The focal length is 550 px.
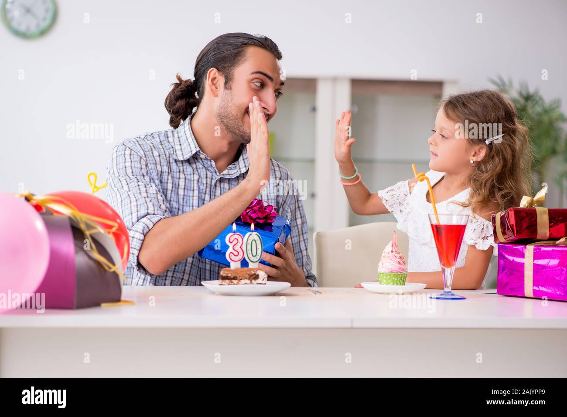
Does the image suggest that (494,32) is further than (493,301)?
Yes

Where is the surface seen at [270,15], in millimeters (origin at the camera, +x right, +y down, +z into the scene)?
(-94, -1411, 4000)

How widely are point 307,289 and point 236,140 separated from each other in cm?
86

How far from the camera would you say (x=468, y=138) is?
1926mm

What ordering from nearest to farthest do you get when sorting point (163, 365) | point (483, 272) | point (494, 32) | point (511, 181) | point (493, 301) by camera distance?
point (163, 365) → point (493, 301) → point (483, 272) → point (511, 181) → point (494, 32)

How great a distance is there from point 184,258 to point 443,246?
0.66m

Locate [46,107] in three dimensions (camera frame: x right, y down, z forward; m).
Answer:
(-1.71, -0.73, 3.93)

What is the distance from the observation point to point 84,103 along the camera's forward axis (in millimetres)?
3955

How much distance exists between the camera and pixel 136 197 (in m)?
1.56

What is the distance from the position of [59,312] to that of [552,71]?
431 cm

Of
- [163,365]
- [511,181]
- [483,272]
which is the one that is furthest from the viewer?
[511,181]

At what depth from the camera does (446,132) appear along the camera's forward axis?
6.46 ft

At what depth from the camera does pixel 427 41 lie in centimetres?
410

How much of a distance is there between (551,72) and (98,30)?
3.41m

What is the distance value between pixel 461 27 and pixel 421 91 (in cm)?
76

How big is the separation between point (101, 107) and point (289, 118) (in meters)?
1.38

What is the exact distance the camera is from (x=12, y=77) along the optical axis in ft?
12.8

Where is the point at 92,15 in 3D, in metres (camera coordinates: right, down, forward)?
(-1.38, -1.40, 3.94)

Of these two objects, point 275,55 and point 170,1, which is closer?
point 275,55

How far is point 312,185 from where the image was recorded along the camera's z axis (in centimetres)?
375

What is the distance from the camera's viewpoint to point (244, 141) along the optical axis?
6.55 feet

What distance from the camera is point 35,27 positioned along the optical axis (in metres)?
3.88

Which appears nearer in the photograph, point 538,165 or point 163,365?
point 163,365
